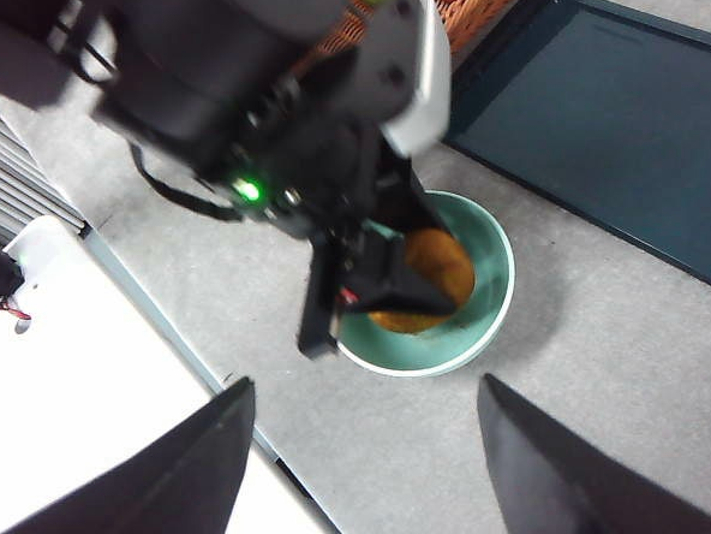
**Is the brownish-orange fruit near column 436, row 268 at a shallower depth than the flat black rectangular tray near column 619, row 107?**
yes

**Say how far the brownish-orange fruit near column 436, row 268 is from the dark grey desk near column 572, row 396. Give it in cm. Leave out the unit.**
11

**From the camera's viewpoint, is the brown wicker basket near column 482, row 7 closer in than the dark grey desk near column 572, row 396?**
no

**In this image, is the spot at pixel column 100, row 470 over 50 cm away from the camera?**
no

**Report the point-to-point distance between the brown wicker basket near column 482, row 7 and the flat black rectangular tray near column 619, row 107. Give it in cm. Leave out the unit.**
13

